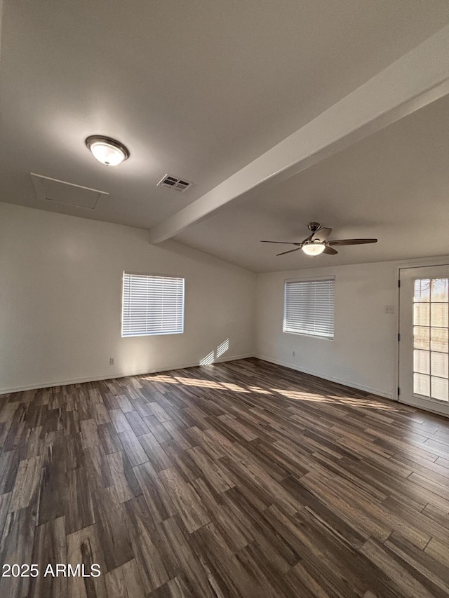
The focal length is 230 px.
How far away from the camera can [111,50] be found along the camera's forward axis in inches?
49.9

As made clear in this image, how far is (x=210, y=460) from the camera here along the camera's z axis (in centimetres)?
222

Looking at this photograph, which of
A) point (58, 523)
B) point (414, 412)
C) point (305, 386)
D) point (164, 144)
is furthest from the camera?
point (305, 386)

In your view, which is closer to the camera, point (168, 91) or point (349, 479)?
point (168, 91)

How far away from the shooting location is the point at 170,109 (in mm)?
1642

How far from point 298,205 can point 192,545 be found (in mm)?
3115

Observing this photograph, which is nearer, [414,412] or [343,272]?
[414,412]

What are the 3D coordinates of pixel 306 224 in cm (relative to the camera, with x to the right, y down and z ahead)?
(112, -101, 313)

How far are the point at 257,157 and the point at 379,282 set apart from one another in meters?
3.24

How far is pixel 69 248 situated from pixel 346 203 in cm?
430

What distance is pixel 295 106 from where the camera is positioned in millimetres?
1553

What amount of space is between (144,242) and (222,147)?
3166 millimetres

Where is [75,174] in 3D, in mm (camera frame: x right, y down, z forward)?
(-1688, -1406, 2604)

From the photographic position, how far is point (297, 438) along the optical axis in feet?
8.66

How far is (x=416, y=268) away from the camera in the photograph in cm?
362

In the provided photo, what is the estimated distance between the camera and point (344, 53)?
1214 millimetres

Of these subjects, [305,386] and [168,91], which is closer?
[168,91]

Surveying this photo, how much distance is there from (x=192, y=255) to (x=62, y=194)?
2.72m

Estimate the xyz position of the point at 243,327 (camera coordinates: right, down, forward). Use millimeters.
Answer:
(535, 798, 6375)

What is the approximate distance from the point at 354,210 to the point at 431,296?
6.96ft

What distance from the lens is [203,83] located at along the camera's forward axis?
56.5 inches

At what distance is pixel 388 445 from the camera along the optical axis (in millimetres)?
2551

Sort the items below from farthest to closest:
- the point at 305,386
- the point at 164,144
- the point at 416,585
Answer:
1. the point at 305,386
2. the point at 164,144
3. the point at 416,585
